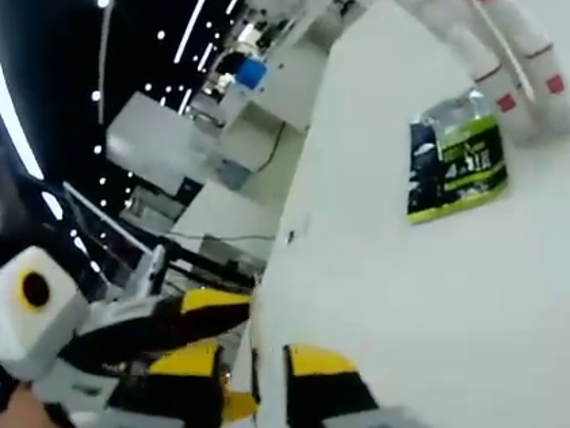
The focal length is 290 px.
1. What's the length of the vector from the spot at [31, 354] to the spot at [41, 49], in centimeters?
318 centimeters
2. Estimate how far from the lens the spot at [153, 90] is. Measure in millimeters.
4554 millimeters
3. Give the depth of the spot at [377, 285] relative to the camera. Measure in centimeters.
28 centimeters
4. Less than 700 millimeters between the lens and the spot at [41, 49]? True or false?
false
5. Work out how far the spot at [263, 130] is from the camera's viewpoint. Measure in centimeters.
382 centimeters
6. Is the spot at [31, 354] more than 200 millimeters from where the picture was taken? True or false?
false
